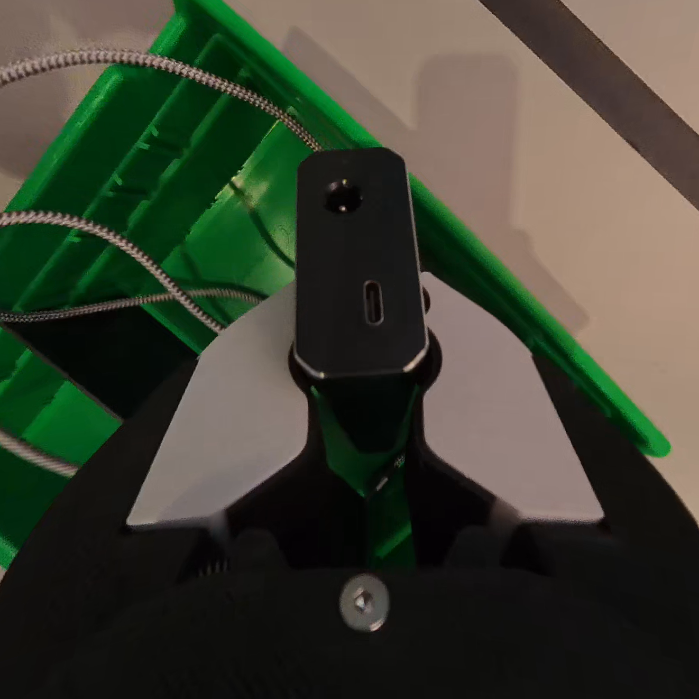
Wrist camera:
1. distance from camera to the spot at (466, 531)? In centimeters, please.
About 6.3 centimeters from the camera.
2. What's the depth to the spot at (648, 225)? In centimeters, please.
It's roughly 20.9 centimeters from the lens.
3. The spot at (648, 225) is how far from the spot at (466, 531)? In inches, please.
That's roughly 8.8 inches.
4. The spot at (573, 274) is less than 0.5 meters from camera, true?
yep
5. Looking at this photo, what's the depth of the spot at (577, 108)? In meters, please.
It's about 0.196 meters away.
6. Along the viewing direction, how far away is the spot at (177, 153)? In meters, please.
About 0.172 meters from the camera.
